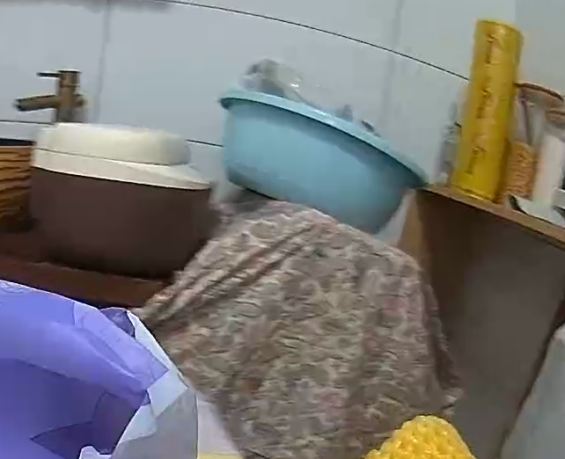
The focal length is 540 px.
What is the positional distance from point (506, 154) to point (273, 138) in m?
0.497

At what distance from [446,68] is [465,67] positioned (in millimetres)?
49

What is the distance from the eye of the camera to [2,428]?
11.0 cm

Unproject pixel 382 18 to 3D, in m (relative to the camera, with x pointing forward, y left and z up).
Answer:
(1.128, -0.242, 0.472)

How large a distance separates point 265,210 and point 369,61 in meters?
0.553

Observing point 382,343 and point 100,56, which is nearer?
point 382,343

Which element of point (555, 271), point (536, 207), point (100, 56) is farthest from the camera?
point (100, 56)

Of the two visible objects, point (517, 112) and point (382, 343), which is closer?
point (382, 343)

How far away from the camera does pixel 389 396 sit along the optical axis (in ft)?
2.464

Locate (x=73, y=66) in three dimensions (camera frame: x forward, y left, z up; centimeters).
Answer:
(103.9, 40.3, 36.0)

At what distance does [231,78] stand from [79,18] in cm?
33.5

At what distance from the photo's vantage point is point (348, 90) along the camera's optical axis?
1.143 meters

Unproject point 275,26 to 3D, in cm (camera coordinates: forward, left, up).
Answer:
(109.7, -1.0, 43.2)

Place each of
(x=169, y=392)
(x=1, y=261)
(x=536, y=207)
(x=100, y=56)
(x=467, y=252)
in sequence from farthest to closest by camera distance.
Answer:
(x=467, y=252), (x=100, y=56), (x=536, y=207), (x=1, y=261), (x=169, y=392)

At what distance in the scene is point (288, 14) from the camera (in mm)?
1096

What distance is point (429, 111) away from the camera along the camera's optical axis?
1177 mm

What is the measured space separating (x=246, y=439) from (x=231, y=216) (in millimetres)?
323

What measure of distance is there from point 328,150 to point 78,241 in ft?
1.179

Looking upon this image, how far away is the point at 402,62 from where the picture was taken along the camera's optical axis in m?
1.151

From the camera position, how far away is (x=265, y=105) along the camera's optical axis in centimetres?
78.1

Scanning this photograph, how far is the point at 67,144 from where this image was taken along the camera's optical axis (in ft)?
2.063

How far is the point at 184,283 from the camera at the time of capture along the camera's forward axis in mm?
668

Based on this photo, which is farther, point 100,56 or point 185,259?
point 100,56
